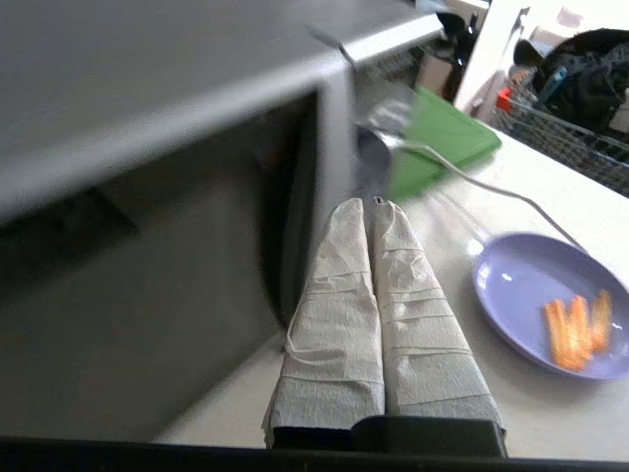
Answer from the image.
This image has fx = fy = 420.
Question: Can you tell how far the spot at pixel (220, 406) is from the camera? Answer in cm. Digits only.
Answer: 37.9

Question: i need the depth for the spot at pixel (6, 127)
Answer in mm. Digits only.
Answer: 150

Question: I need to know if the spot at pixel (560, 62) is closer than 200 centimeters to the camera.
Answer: yep

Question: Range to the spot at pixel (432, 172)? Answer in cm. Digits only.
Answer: 62.6

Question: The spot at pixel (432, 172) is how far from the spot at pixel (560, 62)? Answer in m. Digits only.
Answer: 0.738

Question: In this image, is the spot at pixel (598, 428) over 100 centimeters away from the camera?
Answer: nope

